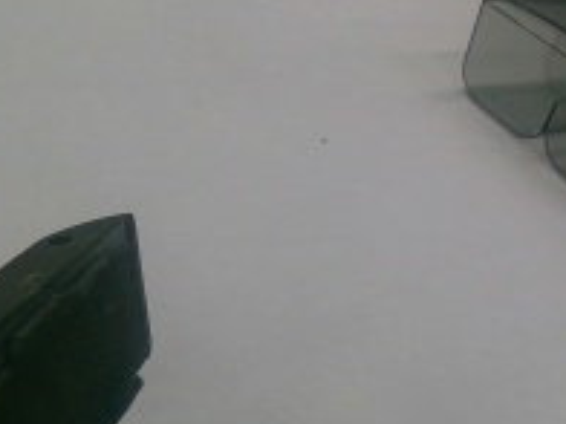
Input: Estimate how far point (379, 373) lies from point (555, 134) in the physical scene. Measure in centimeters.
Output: approx. 15.4 centimeters
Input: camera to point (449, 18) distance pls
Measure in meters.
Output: approx. 0.389 meters
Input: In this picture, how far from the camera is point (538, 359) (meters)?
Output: approx. 0.172 meters
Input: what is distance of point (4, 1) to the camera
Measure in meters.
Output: approx. 0.298 meters
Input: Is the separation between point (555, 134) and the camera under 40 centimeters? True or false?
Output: true
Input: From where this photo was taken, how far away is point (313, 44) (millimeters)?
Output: approx. 320 millimeters
